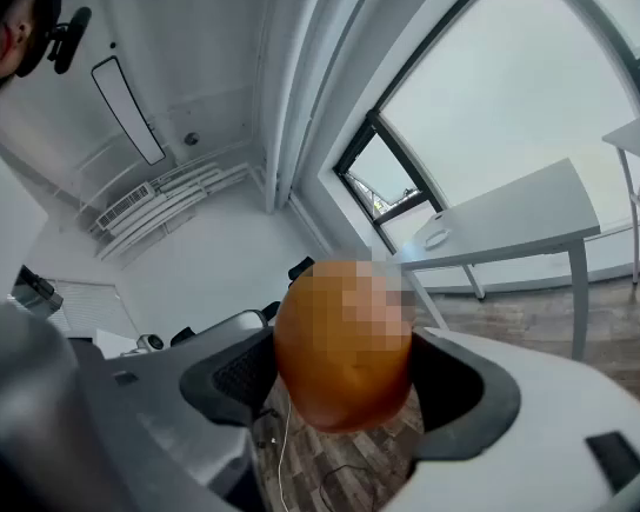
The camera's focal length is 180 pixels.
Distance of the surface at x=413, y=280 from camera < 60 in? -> yes
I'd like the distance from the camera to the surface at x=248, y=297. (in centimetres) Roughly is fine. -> 261
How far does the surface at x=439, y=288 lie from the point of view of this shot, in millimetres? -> 1508
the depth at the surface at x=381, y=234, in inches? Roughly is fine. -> 85
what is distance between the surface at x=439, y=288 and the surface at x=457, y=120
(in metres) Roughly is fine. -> 1.47
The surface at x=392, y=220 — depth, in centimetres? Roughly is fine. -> 197
